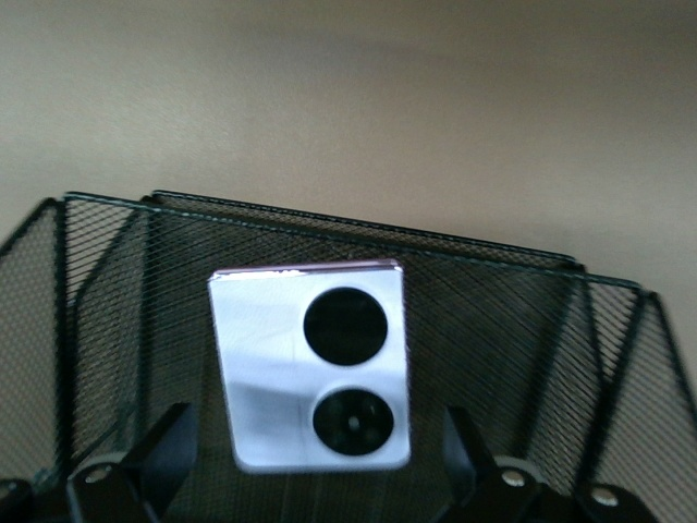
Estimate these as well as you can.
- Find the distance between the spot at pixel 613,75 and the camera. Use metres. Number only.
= 0.214
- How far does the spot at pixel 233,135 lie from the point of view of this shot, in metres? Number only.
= 0.229
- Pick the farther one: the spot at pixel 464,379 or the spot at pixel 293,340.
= spot at pixel 464,379
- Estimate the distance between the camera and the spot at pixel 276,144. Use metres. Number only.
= 0.229
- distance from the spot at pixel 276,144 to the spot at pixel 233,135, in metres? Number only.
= 0.024
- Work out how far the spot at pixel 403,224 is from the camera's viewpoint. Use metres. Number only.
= 0.232
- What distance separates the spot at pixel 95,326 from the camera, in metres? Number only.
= 0.207
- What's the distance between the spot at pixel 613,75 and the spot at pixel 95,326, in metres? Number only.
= 0.291
